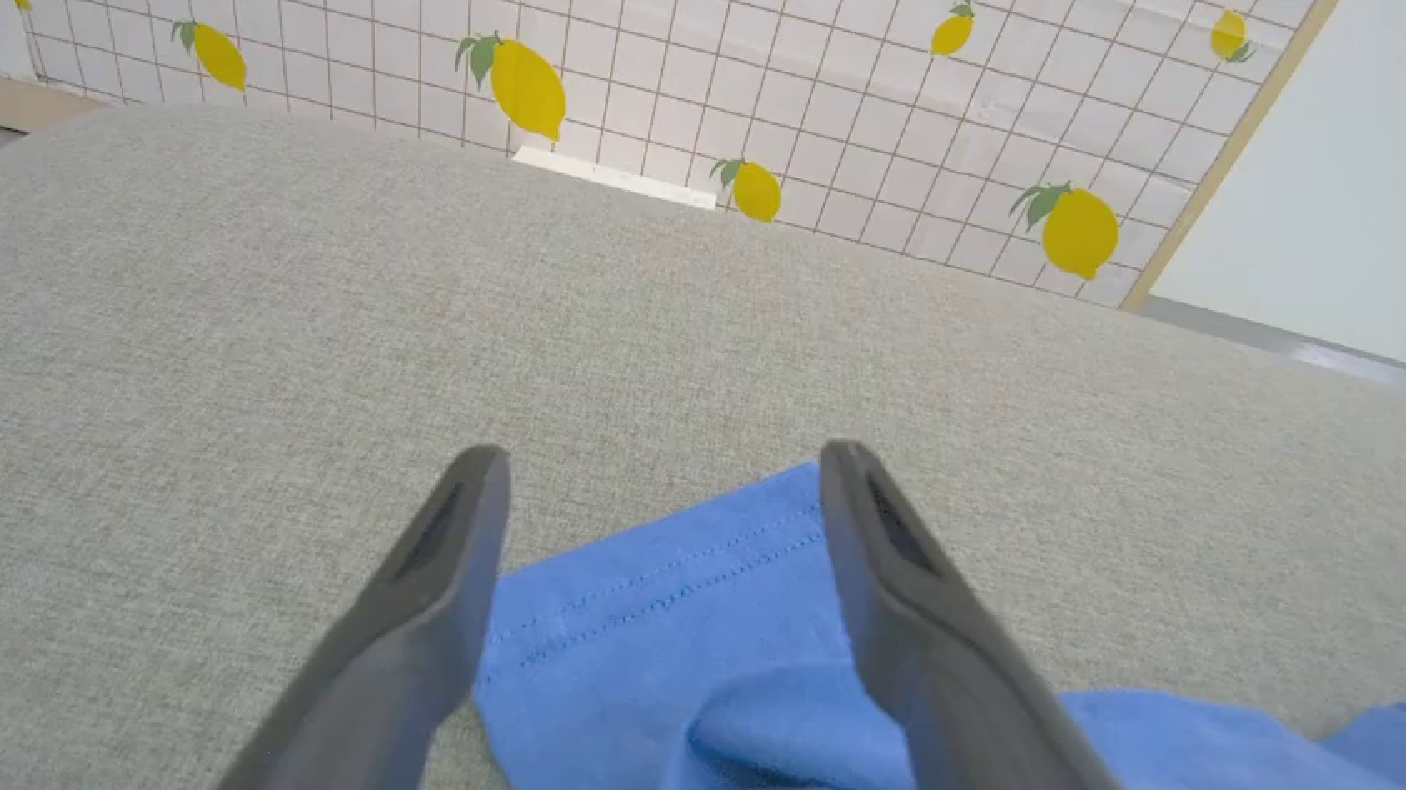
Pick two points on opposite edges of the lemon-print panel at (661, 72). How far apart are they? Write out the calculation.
Actual span ≈ 130.3 cm
Edges: (37, 72), (1278, 72)
Span in pixels = 1278 - 37 = 1241 px
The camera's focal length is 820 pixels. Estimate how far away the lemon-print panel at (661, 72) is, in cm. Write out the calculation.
Distance from the camera = focal length * actual span / span in pixels = 820 * 130.3 / 1241 = 86.1 cm
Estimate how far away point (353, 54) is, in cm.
86.4
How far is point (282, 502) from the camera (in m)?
0.20
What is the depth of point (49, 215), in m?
0.29
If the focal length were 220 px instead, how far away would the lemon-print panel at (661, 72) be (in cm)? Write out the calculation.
Distance from the camera = focal length * actual span / span in pixels = 220 * 130.3 / 1241 = 23.1 cm
